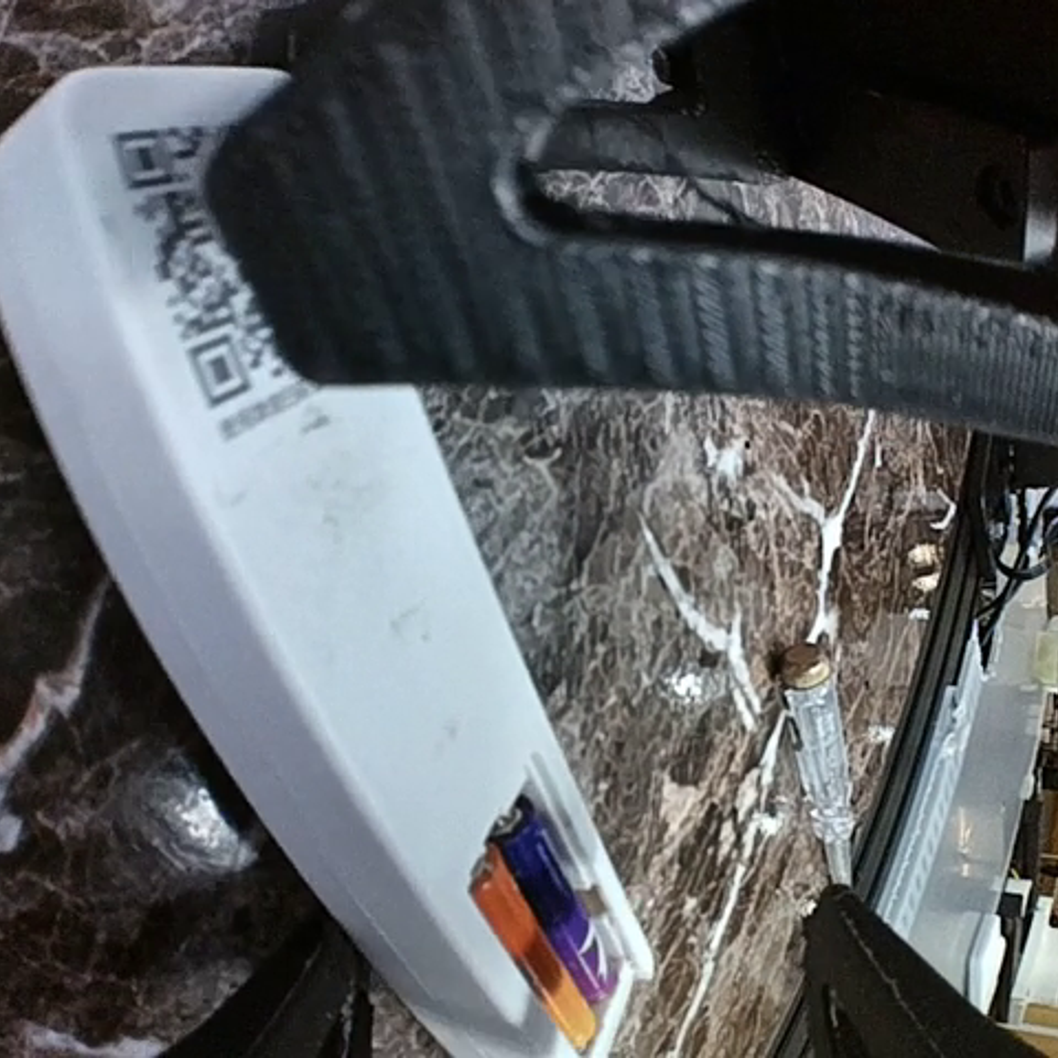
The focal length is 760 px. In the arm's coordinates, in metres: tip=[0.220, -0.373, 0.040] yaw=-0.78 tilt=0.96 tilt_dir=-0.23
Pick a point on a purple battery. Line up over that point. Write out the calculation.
Purple battery: pixel (525, 838)
Where the gripper would land: (558, 921)
Error right in the image ≈ -0.006 m
Error up in the image ≈ 0.015 m
Image right, in the arm's axes = (cos(yaw), sin(yaw)) = (cos(-0.78), sin(-0.78)) = (0.711, -0.703)
Image up, in the arm's axes = (-sin(yaw), cos(yaw)) = (0.703, 0.711)
Move = error right · image right + error up · image up = -0.006 · (0.711, -0.703) + 0.015 · (0.703, 0.711) = (0.006, 0.015) m
New position = tip + move = (0.220, -0.373) + (0.006, 0.015) = (0.226, -0.358) m
Distance to move = √(0.006² + 0.015²) = 0.016 m
Already lined up (within 0.02 m)? 0.016 < 0.02, so yes
